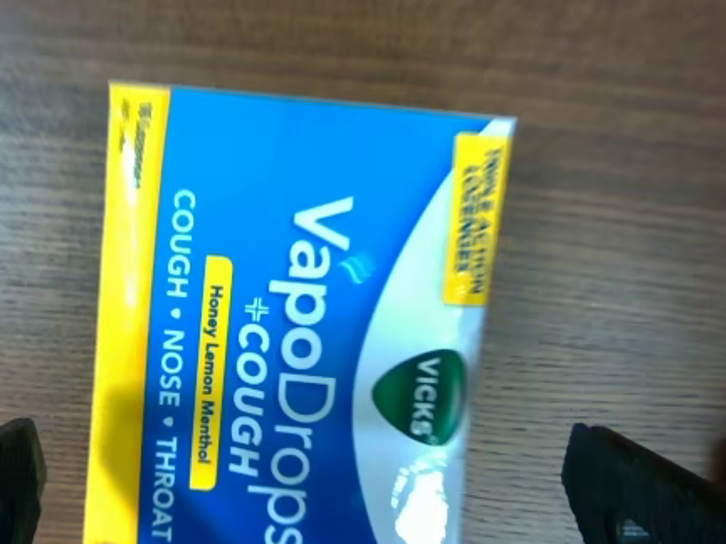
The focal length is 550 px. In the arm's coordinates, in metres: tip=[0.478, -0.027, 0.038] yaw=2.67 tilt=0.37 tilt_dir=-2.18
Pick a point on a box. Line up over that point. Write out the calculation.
Box: at (288, 318)
Where the gripper would land: (313, 420)
Error right in the picture ~ -0.005 m
Error up in the picture ~ 0.021 m
Picture right, in the arm's axes = (cos(yaw), sin(yaw)) = (cos(2.67), sin(2.67)) = (-0.891, 0.454)
Picture up, in the arm's axes = (-sin(yaw), cos(yaw)) = (-0.454, -0.891)
Move = error right * picture right + error up * picture up = -0.005 * (-0.891, 0.454) + 0.021 * (-0.454, -0.891) = (-0.005, -0.021) m
Target = tip + move = (0.478, -0.027) + (-0.005, -0.021) = (0.473, -0.048) m
Distance to move = sqrt((-0.005)**2 + (-0.021)**2) = 0.022 m
Lined up already (within 0.02 m)? 0.022 >= 0.02, so no
